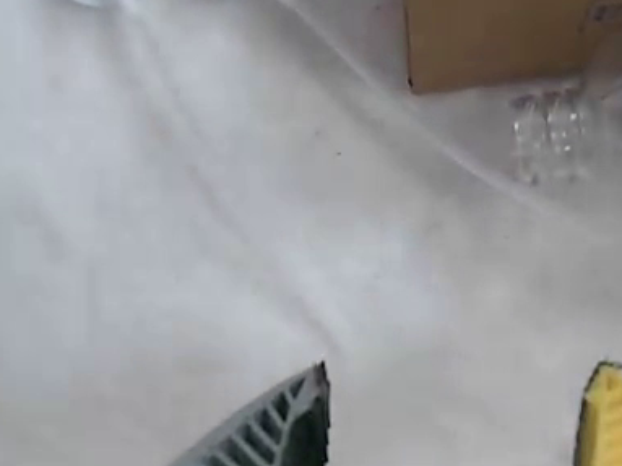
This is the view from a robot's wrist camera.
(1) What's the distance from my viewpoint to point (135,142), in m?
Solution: About 0.200m.
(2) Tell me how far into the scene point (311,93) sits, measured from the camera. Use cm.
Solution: About 19.5cm.
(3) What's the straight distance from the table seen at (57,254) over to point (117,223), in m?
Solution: About 0.017m.
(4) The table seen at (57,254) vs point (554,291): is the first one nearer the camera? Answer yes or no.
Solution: No.
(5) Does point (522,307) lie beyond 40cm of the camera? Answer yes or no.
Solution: No.
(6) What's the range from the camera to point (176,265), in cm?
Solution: About 18.7cm.
